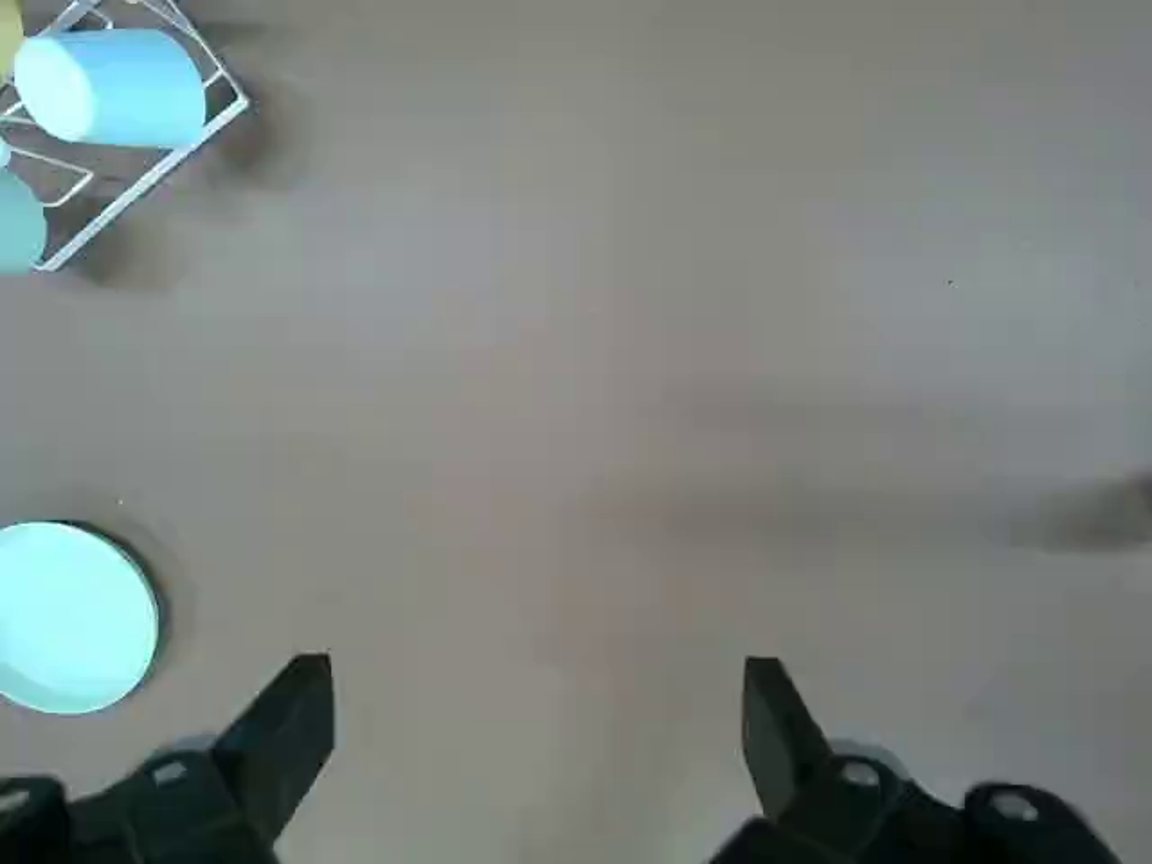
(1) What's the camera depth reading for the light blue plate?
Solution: Judging by eye, the light blue plate is 65.2 centimeters from the camera.
